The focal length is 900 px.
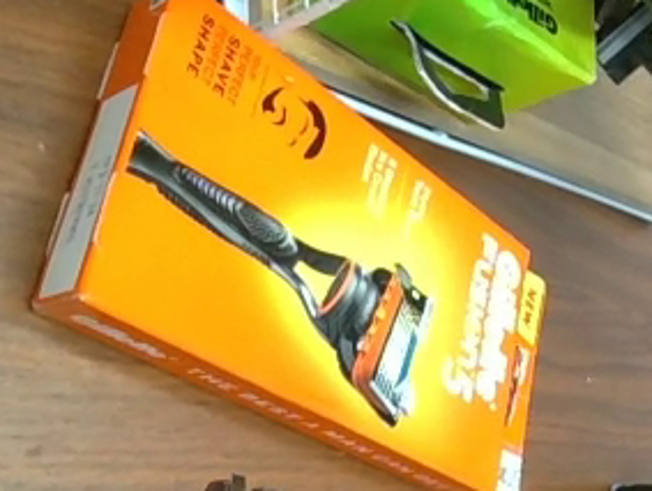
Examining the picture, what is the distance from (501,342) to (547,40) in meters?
0.11

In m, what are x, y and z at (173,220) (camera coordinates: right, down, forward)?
(-0.040, -0.006, 0.236)

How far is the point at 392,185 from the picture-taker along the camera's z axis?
30.3cm

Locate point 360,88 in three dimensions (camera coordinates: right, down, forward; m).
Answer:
(0.012, -0.054, 0.329)

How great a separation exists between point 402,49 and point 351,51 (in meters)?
0.02

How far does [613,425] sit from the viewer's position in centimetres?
42.9

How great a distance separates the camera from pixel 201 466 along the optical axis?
9.96 inches

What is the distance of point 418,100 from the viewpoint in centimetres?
35.5

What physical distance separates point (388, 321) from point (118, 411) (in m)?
0.10

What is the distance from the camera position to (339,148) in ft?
0.94

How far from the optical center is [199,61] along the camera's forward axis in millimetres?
252

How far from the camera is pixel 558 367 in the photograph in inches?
15.79

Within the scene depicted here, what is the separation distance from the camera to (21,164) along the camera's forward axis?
0.23m

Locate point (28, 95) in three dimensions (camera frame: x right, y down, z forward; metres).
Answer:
(-0.078, -0.039, 0.239)

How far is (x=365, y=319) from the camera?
0.928 ft

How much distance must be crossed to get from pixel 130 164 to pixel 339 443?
114 mm
